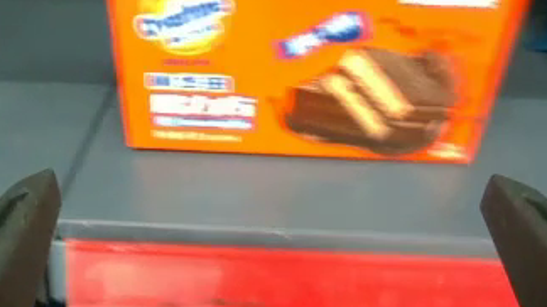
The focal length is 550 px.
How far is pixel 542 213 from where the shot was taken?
11.4 centimetres

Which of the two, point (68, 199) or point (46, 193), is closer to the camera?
point (46, 193)

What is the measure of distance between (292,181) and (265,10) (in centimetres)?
9.4

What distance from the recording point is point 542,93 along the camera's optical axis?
0.412 meters

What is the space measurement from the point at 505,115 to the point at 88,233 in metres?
0.281

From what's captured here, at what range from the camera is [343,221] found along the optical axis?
0.944ft

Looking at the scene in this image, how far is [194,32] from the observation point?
0.303m

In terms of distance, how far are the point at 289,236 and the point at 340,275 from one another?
0.032 meters

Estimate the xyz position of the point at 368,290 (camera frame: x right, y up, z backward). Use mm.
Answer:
(48, -70, -277)

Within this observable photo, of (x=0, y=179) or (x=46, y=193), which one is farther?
(x=0, y=179)

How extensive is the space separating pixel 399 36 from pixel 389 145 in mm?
66

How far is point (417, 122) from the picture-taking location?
330 millimetres

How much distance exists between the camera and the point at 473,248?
0.279 m

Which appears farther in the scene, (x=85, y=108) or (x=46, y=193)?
(x=85, y=108)

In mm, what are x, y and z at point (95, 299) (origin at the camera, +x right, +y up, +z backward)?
(-93, -76, -276)

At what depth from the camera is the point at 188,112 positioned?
32.6 centimetres

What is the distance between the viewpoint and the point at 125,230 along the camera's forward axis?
0.273 meters

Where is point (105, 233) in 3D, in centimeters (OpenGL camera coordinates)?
(-8.6, -4.1, -27.3)

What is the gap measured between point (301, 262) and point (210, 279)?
1.85 inches

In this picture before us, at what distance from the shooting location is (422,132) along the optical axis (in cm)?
33.4

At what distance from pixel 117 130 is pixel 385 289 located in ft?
0.633
